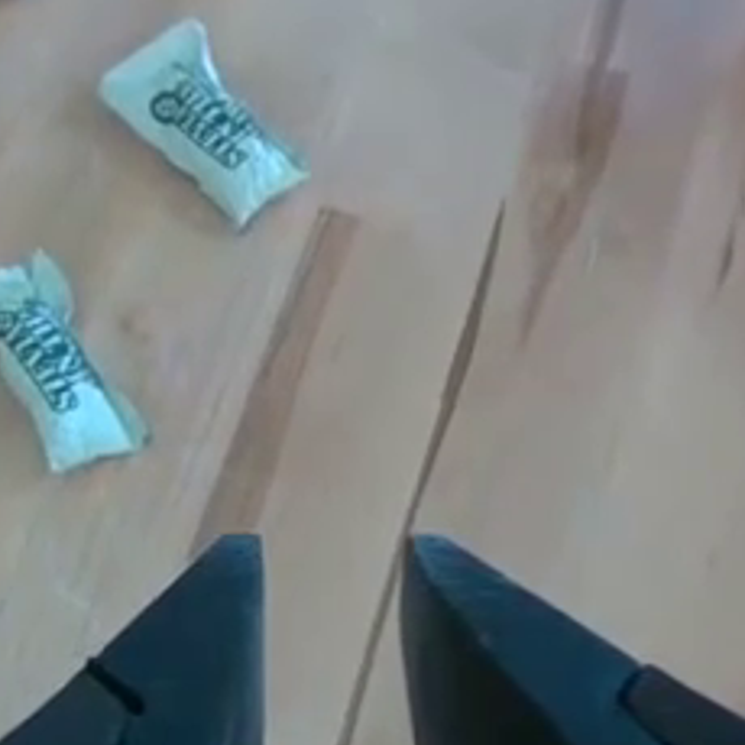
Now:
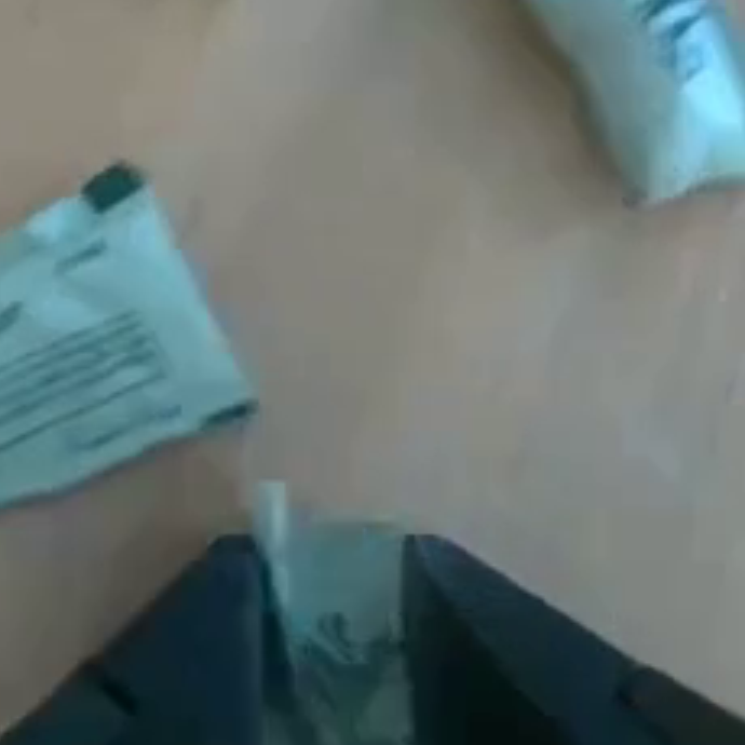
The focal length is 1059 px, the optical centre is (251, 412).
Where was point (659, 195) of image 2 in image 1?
[56, 469]
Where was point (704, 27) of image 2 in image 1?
[83, 385]
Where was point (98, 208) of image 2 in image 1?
out of view
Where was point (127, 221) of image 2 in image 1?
out of view
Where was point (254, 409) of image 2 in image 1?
out of view
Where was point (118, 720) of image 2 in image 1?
on the gripper
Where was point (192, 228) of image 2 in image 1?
out of view
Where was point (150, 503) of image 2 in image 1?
out of view
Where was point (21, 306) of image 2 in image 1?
out of view
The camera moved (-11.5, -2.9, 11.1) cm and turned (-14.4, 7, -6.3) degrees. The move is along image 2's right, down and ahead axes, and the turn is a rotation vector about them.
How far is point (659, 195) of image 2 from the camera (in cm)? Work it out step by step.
Match in image 1: (56, 469)
Lens distortion: small
Corrected for the turn = (56, 469) rotated by (14.4, -7, 6.3) degrees = (-78, 167)
Parallax in x = -78 - 659 = -737 px
Pixels from centre = -78 - 251 = -329 px
Depth = (focal length * move right - pixels from centre * move ahead) / parallax = (1059 * (-11.5) - (-329) * 11.1) / (-737) = (-12178.5 - (-3651.9)) / (-737) = -8526.6 / (-737) = 11.6 cm
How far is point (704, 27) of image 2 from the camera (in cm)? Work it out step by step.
Match in image 1: (83, 385)
Lens distortion: small
Corrected for the turn = (83, 385) rotated by (14.4, -7, 6.3) degrees = (-44, 79)
Parallax in x = -44 - 704 = -748 px
Pixels from centre = -44 - 251 = -295 px
Depth = (focal length * move right - pixels from centre * move ahead) / parallax = (1059 * (-11.5) - (-295) * 11.1) / (-748) = (-12178.5 - (-3274.5)) / (-748) = -8904 / (-748) = 11.9 cm
